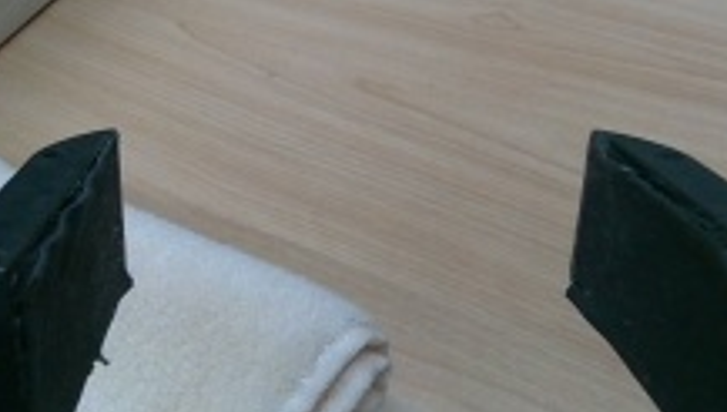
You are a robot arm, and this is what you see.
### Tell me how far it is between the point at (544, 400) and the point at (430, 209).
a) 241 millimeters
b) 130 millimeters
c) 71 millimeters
c

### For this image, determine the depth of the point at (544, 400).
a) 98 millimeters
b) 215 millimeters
b

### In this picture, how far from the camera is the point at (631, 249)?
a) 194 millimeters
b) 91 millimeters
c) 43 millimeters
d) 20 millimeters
b

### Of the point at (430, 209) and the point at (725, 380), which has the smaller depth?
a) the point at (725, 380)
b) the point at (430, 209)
a

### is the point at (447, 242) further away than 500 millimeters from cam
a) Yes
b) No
b

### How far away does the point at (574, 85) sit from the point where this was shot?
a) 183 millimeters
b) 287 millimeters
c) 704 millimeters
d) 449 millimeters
b

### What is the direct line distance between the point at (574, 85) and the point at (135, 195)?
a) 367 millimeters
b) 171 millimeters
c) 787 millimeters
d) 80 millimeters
b

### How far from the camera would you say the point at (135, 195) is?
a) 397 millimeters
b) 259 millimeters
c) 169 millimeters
b

